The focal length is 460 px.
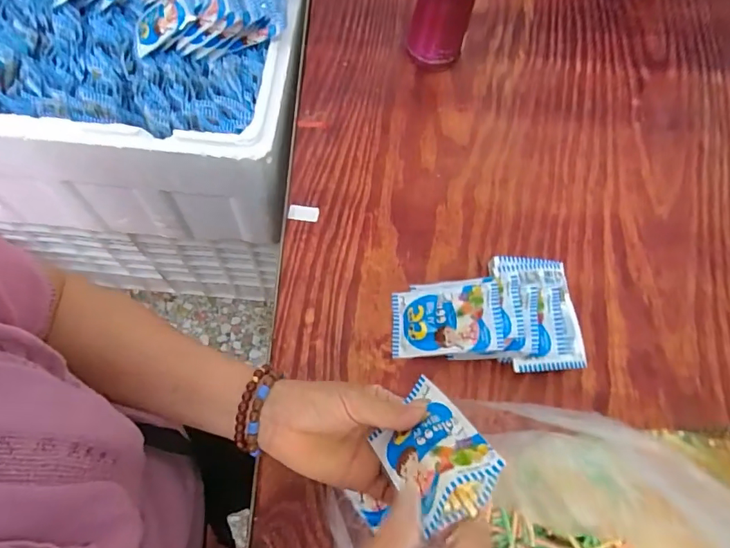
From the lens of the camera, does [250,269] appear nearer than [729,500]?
No

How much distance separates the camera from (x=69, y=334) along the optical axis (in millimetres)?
341

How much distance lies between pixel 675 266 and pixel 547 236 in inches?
5.25

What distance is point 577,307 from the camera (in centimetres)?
48.5

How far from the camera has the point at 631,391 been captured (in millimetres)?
460

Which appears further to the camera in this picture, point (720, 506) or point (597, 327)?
point (597, 327)

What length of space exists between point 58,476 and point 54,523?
0.02 metres

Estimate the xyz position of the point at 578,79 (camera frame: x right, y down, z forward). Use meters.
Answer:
(0.272, -0.249, 0.602)

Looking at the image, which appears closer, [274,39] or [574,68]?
[274,39]

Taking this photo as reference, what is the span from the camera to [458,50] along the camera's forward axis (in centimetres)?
57.3

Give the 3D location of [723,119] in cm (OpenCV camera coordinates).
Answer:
(44.0, -19.1, 59.0)

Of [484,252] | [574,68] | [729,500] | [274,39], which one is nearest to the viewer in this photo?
[729,500]

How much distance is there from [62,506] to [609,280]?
0.51 meters

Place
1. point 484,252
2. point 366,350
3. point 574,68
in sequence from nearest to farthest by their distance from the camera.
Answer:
point 366,350, point 484,252, point 574,68

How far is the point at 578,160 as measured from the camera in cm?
55.3

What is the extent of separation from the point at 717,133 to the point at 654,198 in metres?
0.14

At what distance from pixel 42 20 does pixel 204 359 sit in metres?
0.56

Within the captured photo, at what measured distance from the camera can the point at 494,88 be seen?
0.58 metres

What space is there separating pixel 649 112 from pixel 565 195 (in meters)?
0.18

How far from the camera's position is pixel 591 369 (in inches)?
18.09

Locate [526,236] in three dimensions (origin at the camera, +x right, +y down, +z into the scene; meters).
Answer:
(0.175, -0.041, 0.513)

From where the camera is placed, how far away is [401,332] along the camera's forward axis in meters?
0.46

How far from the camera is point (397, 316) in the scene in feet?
1.52
